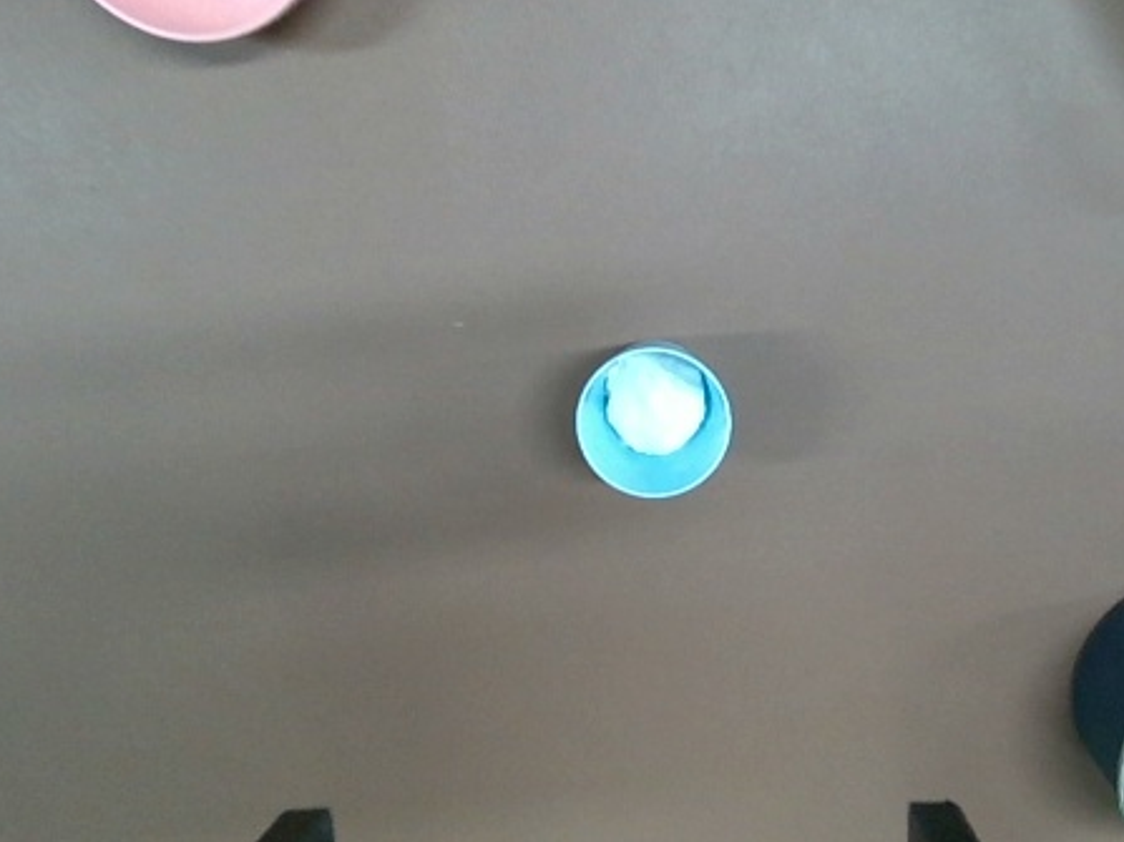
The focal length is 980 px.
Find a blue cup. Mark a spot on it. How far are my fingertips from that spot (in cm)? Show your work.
Where the fingertips would meet: at (626, 818), depth ≈ 16.4 cm
Blue cup: at (637, 473), depth ≈ 54.7 cm
Ahead = object depth − fingertip depth = 54.7 − 16.4 = 38.3 cm
Right of the fingertips ≈ -1.9 cm
Down from the fingertips ≈ -5.4 cm
Total distance = √(ahead² + right² + down²) = √(38.3² + (-1.9)² + (-5.4)²) = 38.7 cm
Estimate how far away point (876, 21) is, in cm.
50.3
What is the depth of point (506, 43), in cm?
50.4
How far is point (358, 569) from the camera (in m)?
0.592
